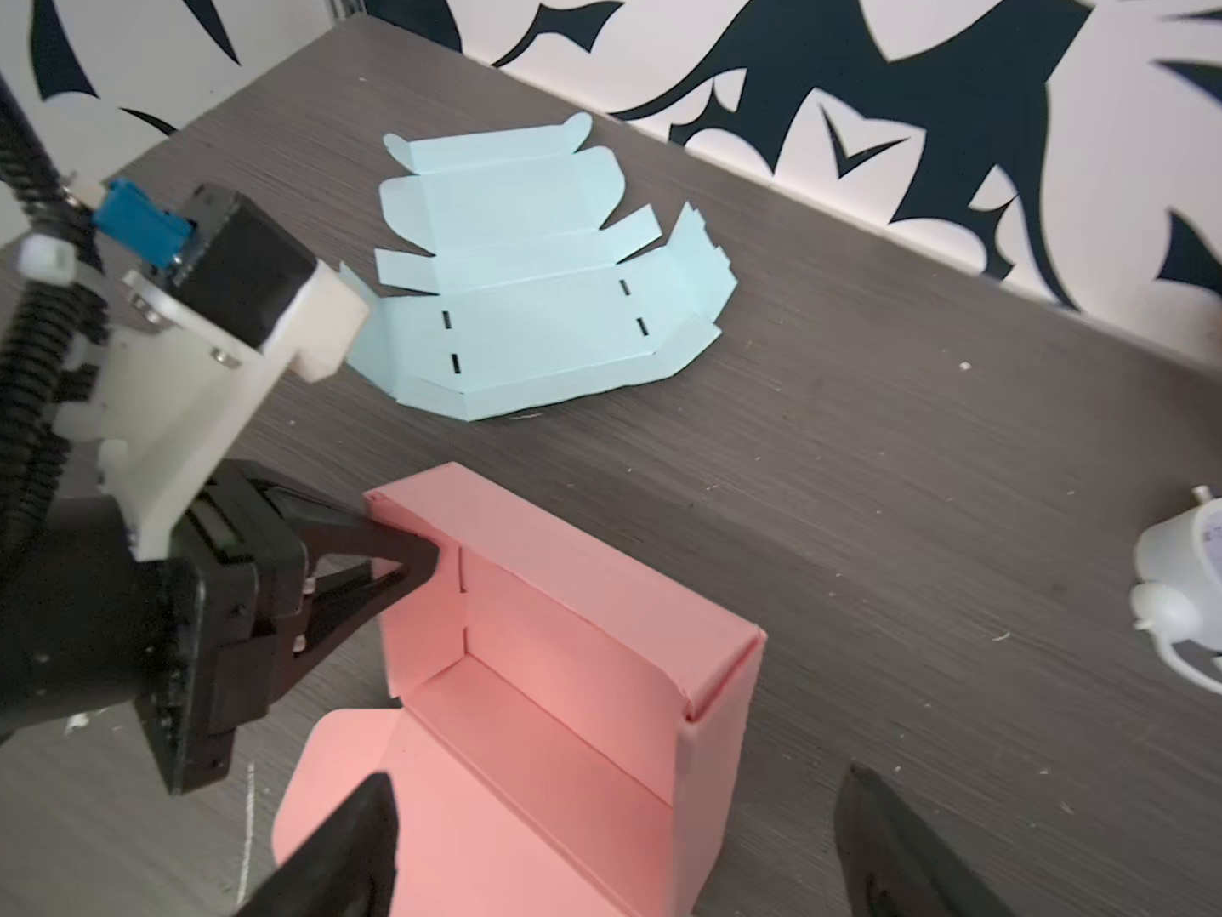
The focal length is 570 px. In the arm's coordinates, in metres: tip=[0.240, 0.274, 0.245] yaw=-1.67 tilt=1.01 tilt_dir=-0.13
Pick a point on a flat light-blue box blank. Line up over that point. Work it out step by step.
Flat light-blue box blank: pixel (550, 295)
Where the gripper would land: (610, 825)
Gap right in the image: about -0.057 m
Gap up in the image: about 0.345 m
Image right, in the arm's axes = (cos(yaw), sin(yaw)) = (cos(-1.67), sin(-1.67)) = (-0.099, -0.995)
Image up, in the arm's axes = (-sin(yaw), cos(yaw)) = (0.995, -0.099)
Move = gap right * image right + gap up * image up = -0.057 * (-0.099, -0.995) + 0.345 * (0.995, -0.099) = (0.349, 0.023) m
New position = tip + move = (0.240, 0.274) + (0.349, 0.023) = (0.589, 0.297) m
Distance to move = sqrt(0.349^2 + 0.023^2) = 0.350 m
Lined up already (within 0.02 m)? 0.350 >= 0.02, so no
